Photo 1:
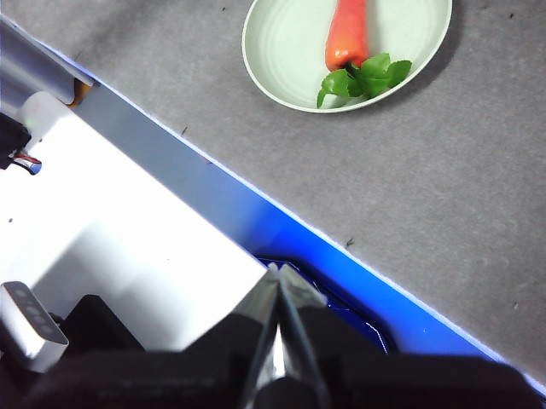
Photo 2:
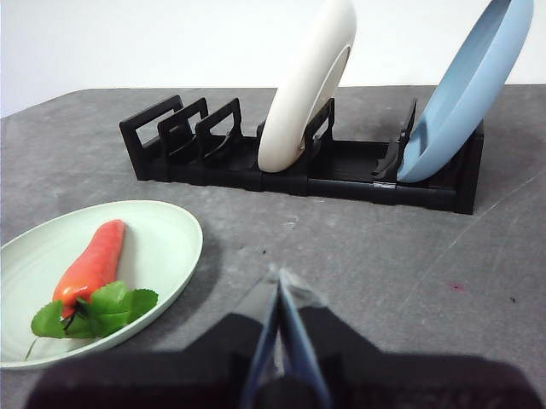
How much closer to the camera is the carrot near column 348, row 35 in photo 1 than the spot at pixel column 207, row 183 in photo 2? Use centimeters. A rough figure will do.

13 cm

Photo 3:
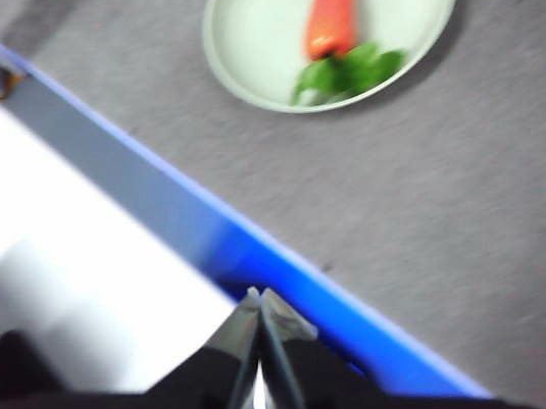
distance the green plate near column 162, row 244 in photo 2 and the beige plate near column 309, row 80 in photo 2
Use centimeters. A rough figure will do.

20 cm

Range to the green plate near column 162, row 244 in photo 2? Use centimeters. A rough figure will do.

37 cm

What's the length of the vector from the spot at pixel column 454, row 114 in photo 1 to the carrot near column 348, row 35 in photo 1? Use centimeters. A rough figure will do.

11 cm

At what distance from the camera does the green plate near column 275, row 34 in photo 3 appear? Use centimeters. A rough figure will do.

40 cm

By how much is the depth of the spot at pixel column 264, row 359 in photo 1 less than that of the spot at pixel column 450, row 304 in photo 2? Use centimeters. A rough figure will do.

18 cm

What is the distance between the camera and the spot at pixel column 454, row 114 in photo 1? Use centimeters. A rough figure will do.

33 cm

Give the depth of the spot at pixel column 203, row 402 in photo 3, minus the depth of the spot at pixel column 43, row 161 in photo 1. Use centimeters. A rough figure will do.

-40 cm

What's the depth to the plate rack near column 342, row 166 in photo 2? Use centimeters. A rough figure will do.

46 cm

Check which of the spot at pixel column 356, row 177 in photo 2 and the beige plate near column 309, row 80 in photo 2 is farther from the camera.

the spot at pixel column 356, row 177 in photo 2

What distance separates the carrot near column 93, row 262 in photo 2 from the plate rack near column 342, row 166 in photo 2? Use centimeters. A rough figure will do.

29 cm

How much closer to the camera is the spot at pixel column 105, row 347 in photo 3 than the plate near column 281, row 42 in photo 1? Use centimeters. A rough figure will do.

6 cm

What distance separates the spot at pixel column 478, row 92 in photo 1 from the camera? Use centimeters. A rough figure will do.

33 cm

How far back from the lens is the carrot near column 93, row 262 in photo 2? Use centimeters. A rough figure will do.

30 cm

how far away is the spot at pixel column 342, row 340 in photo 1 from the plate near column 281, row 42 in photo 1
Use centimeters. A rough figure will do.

38 cm

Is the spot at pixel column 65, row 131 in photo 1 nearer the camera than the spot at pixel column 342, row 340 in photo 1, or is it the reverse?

the spot at pixel column 342, row 340 in photo 1

